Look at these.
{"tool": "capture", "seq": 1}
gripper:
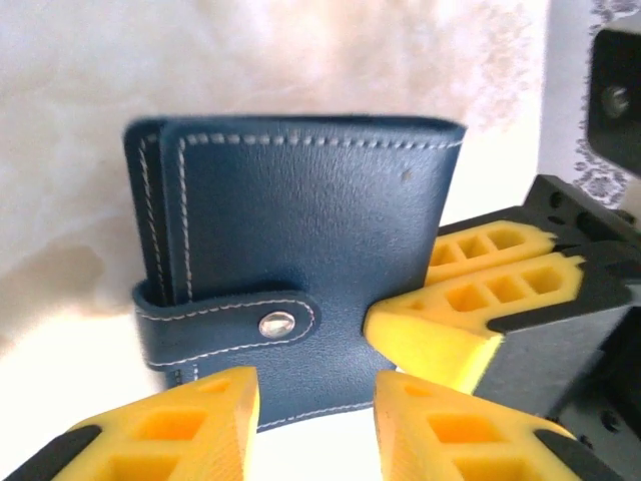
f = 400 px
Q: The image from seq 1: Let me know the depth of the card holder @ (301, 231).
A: Estimated at 3.8 inches.
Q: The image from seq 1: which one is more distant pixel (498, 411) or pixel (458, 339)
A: Pixel (458, 339) is further away.
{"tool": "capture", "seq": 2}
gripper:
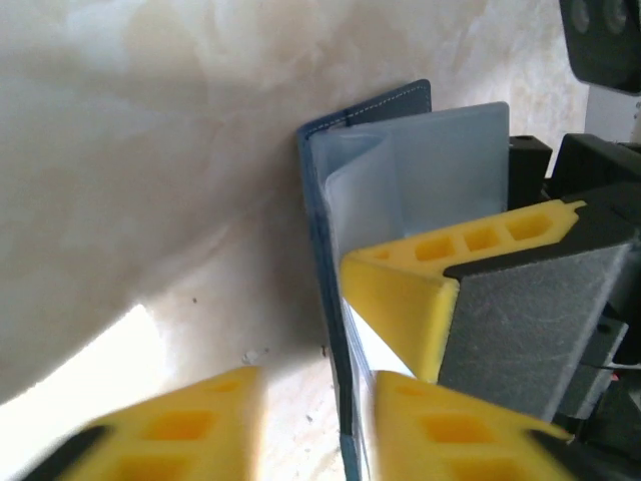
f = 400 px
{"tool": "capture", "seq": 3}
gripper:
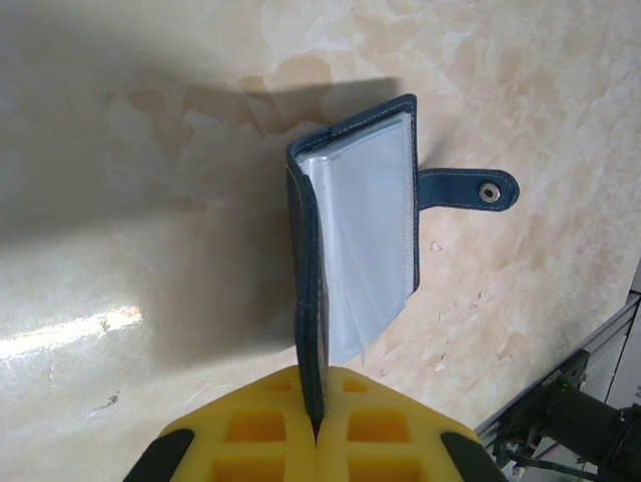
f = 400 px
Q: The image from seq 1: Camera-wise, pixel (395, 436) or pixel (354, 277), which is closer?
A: I'd say pixel (395, 436).
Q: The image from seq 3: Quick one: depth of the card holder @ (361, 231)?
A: Somewhere near 5.7 inches.
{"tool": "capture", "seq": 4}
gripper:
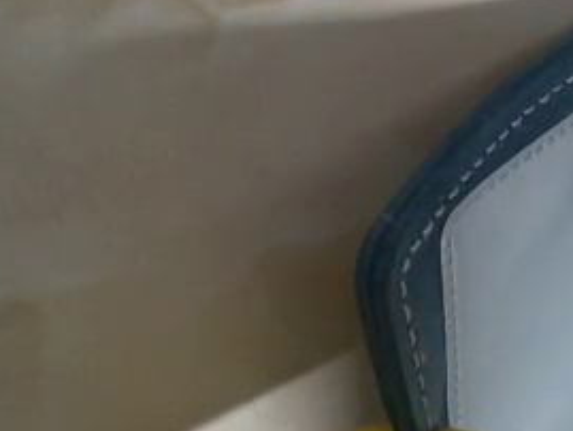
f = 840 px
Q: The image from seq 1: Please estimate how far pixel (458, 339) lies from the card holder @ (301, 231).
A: About 2.1 inches.
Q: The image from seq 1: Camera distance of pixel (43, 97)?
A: I'd estimate 3.7 inches.
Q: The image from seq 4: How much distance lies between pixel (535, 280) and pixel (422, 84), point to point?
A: I get 1.1 inches.
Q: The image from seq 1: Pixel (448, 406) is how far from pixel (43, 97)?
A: The distance is about 4.5 inches.
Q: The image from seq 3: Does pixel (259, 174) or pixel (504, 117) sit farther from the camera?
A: The farther one is pixel (504, 117).
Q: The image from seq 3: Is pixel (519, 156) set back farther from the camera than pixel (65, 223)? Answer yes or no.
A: yes
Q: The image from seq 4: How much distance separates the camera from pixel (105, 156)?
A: About 3.4 inches from the camera.
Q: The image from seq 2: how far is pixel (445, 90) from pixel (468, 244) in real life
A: Close to 5.2 inches.
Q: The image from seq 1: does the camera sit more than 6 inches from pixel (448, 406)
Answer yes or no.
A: no
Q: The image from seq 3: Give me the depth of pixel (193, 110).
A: The depth is 5.0 inches.
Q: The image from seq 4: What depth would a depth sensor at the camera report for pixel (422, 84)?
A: 3.9 inches or so.
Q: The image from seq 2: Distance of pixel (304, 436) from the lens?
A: Close to 6.9 inches.
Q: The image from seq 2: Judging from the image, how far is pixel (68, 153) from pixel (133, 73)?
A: 1.0 inches or so.
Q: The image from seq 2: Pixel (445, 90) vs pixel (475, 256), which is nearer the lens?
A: Going with pixel (475, 256).
